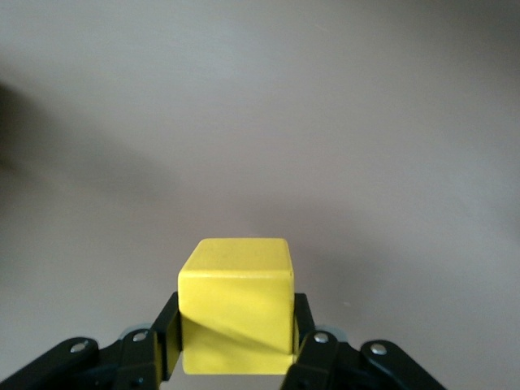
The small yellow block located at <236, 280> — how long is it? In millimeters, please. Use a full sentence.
In real life, the small yellow block located at <236, 280> is about 70 mm long.
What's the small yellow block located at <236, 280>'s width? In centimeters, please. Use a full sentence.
To grasp the small yellow block located at <236, 280>, the gripper must open about 4.9 cm.
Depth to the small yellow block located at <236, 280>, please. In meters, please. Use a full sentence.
The small yellow block located at <236, 280> lies at roughly 0.134 m from the camera.
